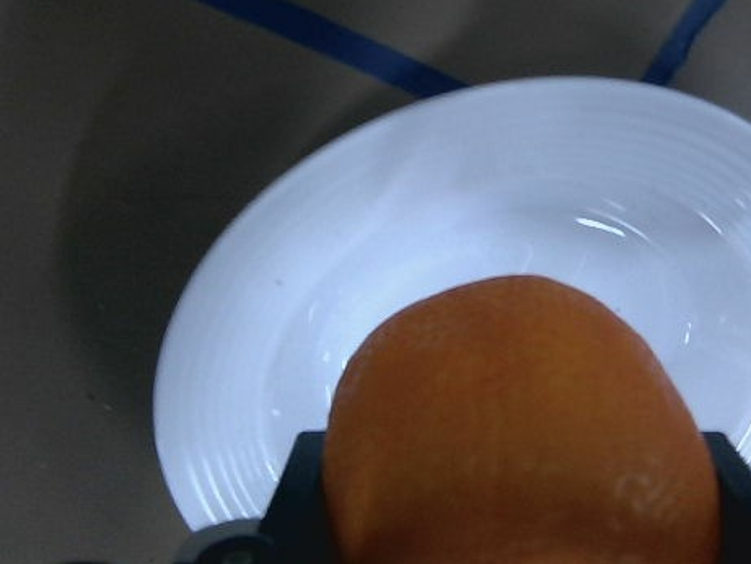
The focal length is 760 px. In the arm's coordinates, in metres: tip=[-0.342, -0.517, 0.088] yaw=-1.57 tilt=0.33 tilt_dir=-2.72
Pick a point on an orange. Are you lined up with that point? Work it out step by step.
Orange: pixel (513, 442)
Where the gripper would land: (448, 273)
Offset right in the image ≈ -0.004 m
Offset up in the image ≈ 0.029 m (as if seen from straight overhead; perspective puts the point's pixel below the landing spot)
Image right, in the arm's axes = (cos(yaw), sin(yaw)) = (cos(-1.57), sin(-1.57)) = (0.001, -1.000)
Image up, in the arm's axes = (-sin(yaw), cos(yaw)) = (1.000, 0.001)
Move = offset right × image right + offset up × image up = -0.004 × (0.001, -1.000) + 0.029 × (1.000, 0.001) = (0.029, 0.004) m
Goal = tip + move = (-0.342, -0.517) + (0.029, 0.004) = (-0.313, -0.513) m
Length of the move = √(0.029² + 0.004²) = 0.029 m
Lined up (within 0.02 m)? 0.029 ≥ 0.02, so no
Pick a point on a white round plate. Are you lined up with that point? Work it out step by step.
White round plate: pixel (632, 193)
Where the gripper would land: (448, 273)
Offset right in the image ≈ 0.054 m
Offset up in the image ≈ 0.027 m
Image right, in the arm's axes = (cos(yaw), sin(yaw)) = (cos(-1.57), sin(-1.57)) = (0.001, -1.000)
Image up, in the arm's axes = (-sin(yaw), cos(yaw)) = (1.000, 0.001)
Move = offset right × image right + offset up × image up = 0.054 × (0.001, -1.000) + 0.027 × (1.000, 0.001) = (0.027, -0.054) m
Goal = tip + move = (-0.342, -0.517) + (0.027, -0.054) = (-0.315, -0.571) m
Length of the move = √(0.027² + (-0.054)²) = 0.060 m
Lined up (within 0.02 m)? 0.060 ≥ 0.02, so no
